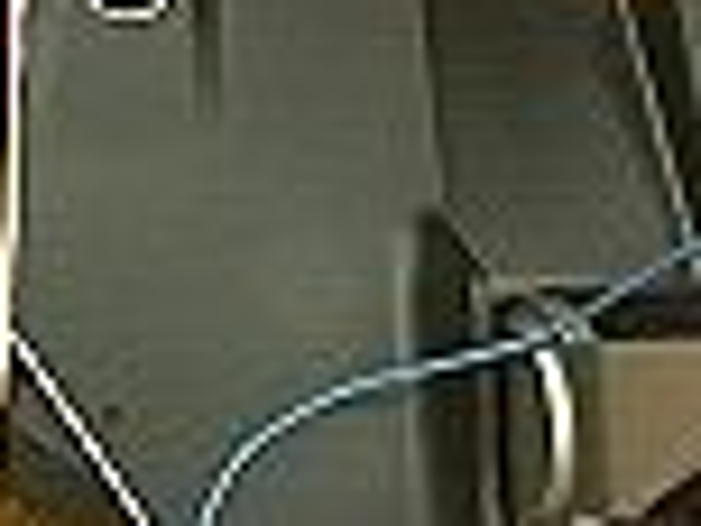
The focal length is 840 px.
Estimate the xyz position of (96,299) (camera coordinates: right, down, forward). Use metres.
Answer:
(-0.123, 0.018, 0.416)

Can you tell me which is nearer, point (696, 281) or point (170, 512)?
point (170, 512)

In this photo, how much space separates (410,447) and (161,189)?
183 millimetres

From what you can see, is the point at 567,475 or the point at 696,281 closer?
the point at 567,475

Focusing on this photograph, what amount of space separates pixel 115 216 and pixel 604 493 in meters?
0.267

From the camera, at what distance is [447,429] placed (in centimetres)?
42.6

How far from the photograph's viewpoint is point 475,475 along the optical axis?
0.423 meters

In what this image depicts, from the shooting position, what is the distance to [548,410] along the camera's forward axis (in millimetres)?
376

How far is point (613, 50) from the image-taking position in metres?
0.580

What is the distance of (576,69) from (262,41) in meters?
0.226

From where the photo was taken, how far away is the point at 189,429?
1.337 ft

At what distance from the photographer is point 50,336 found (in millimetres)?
407

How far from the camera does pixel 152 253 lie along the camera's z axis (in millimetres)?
426

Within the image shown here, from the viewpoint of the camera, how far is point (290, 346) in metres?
0.427

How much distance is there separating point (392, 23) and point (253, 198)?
139mm

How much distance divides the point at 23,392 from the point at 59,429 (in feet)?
0.080

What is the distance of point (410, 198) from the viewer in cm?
46.3

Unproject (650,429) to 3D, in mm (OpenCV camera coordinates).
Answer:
(124, 69, 340)

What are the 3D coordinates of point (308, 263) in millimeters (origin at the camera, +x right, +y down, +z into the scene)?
(-21, 0, 441)

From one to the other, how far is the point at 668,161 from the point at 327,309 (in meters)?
0.278

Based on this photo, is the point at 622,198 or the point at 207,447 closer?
the point at 207,447
